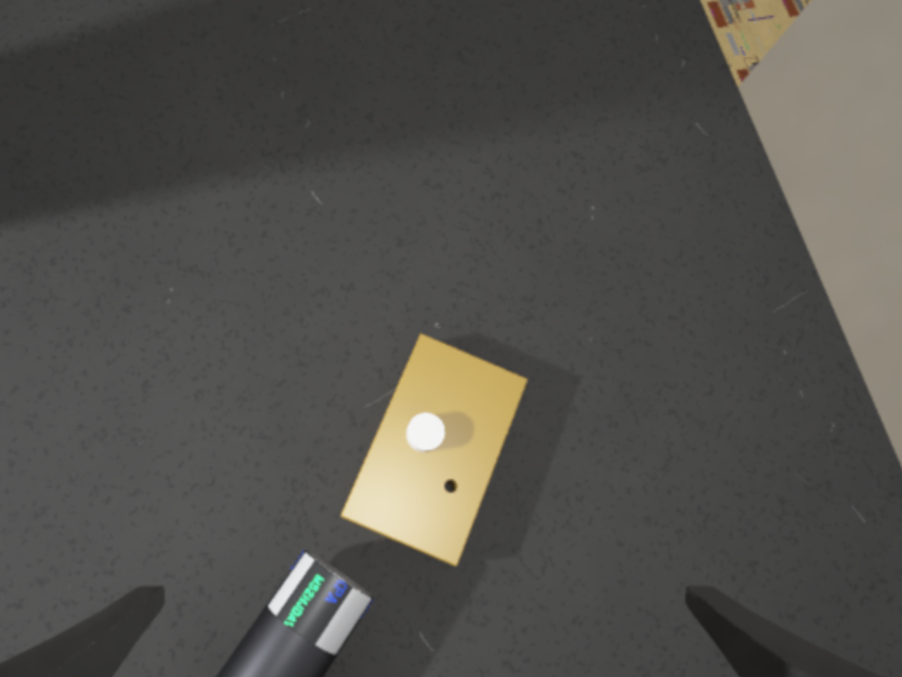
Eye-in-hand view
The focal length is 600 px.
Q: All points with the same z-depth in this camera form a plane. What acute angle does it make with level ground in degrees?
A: 21 degrees
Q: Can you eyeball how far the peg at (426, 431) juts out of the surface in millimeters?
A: 8 millimetres
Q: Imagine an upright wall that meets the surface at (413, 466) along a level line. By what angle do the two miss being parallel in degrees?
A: 90 degrees
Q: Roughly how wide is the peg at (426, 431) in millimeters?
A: 15 millimetres
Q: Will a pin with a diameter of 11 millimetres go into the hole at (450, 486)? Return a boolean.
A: False
